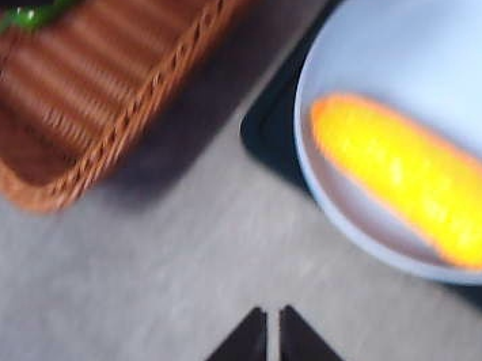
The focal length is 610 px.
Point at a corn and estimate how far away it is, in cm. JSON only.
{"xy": [466, 212], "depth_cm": 30.0}
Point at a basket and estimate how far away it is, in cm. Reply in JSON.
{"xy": [44, 110], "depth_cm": 44.4}
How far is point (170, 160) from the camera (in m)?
0.41
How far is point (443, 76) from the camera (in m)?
0.38
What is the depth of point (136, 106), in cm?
35.4
